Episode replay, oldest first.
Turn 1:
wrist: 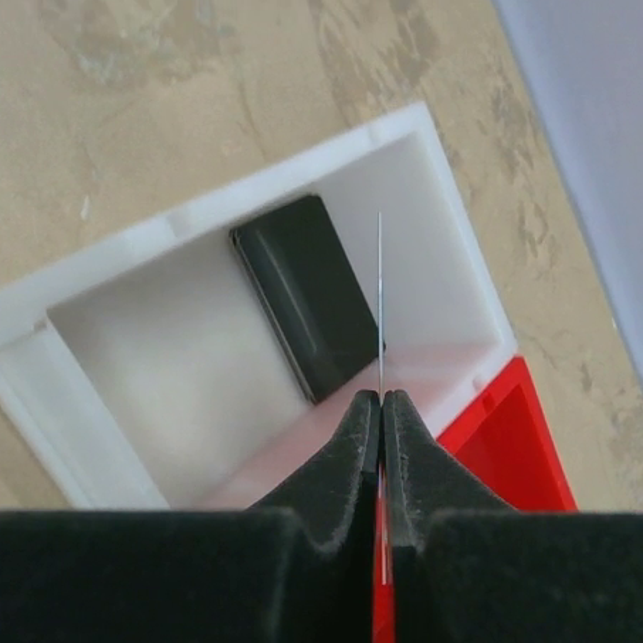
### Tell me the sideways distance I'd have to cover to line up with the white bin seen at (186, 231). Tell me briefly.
Looks like 58 mm left.

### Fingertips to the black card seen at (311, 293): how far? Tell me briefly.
Looks like 155 mm.

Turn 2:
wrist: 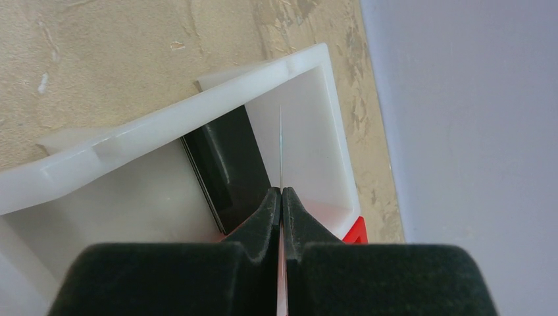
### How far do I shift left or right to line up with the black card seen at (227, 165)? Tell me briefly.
39 mm left, roughly.

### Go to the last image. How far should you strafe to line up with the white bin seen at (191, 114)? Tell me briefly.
32 mm left or so.

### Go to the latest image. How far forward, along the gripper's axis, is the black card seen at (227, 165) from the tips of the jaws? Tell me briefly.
43 mm ahead.

